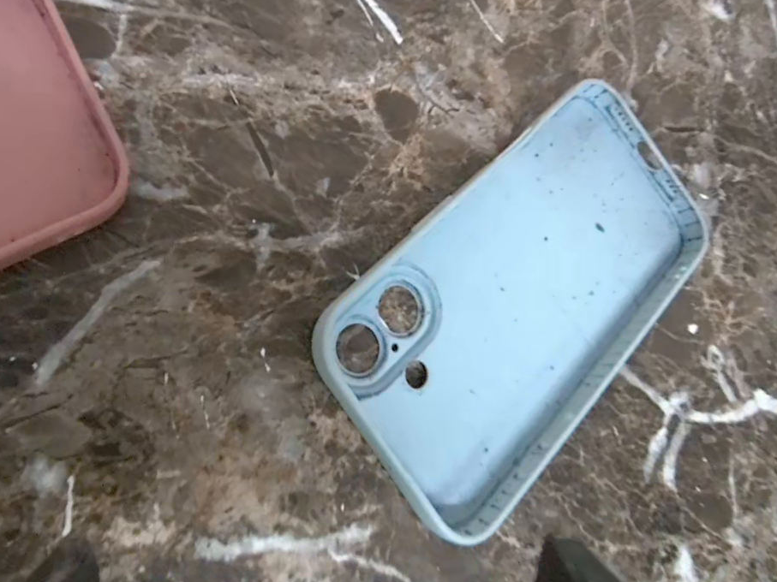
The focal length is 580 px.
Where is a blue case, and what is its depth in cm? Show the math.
Pixel: (489, 329)
Edges: (432, 212), (601, 396)
Apparent size = sqrt((601 - 432)**2 + (396 - 212)**2) = 250 px
Actual size ~ 7.5 cm
Depth = focal length * actual size / apparent size = 580 * 7.5 / 250 = 17.4 cm
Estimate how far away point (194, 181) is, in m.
0.163
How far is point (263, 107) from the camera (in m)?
0.175
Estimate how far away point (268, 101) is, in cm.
17.5
